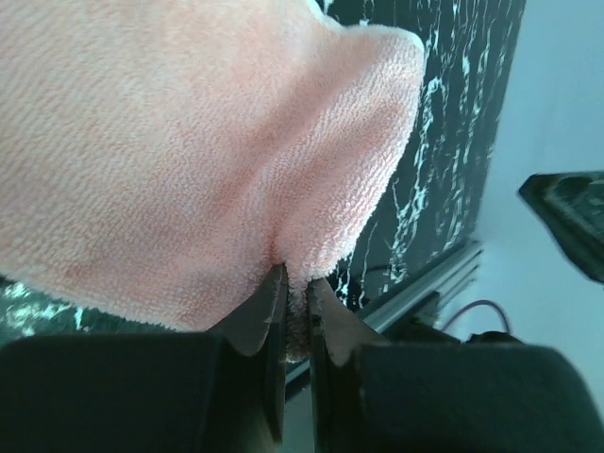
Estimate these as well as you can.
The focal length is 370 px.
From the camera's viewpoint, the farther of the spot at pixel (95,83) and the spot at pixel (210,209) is the spot at pixel (210,209).
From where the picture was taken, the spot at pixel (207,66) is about 15.4 centimetres away.
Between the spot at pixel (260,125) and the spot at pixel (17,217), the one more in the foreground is the spot at pixel (17,217).
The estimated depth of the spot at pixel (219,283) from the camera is 14.5 centimetres.
